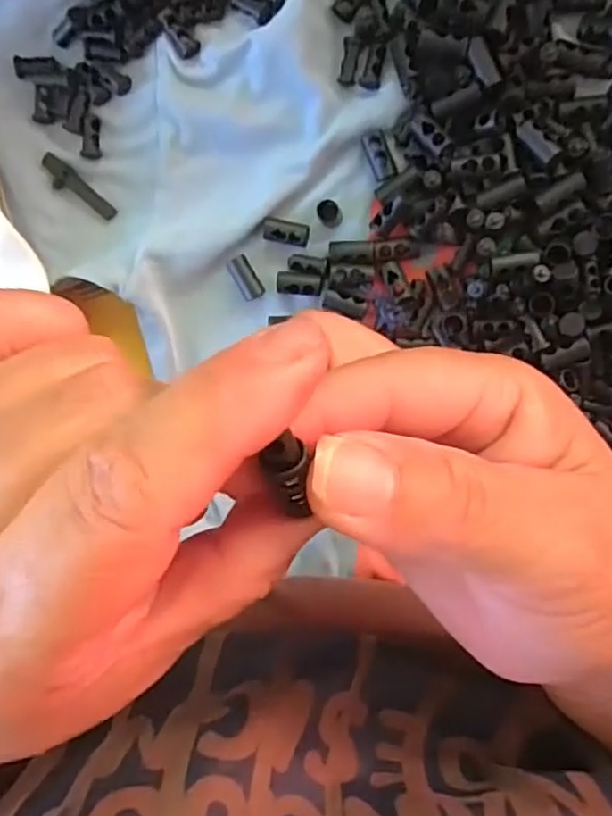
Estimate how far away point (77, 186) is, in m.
0.27
